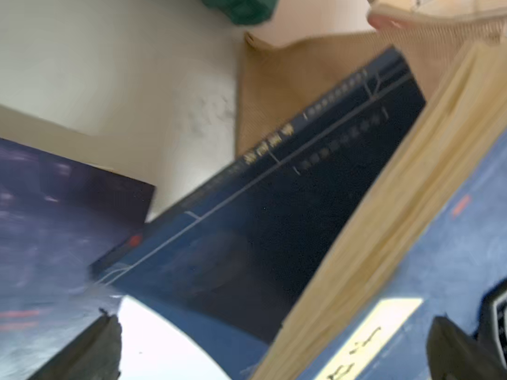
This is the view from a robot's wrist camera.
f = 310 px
lateral gap to the yellow title label seen at (391, 311) ... Right: 4.4 cm
